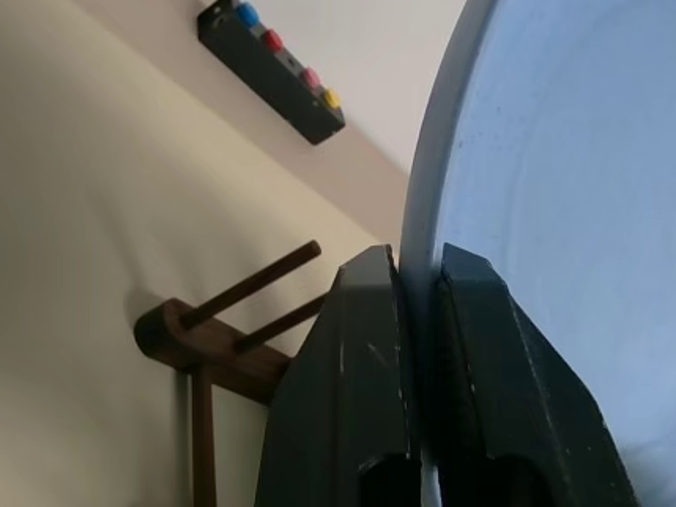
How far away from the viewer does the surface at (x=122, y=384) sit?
~276 millimetres.
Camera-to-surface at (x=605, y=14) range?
~124 millimetres.
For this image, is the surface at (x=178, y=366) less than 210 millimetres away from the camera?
No.
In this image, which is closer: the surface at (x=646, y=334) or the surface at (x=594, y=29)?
The surface at (x=594, y=29).
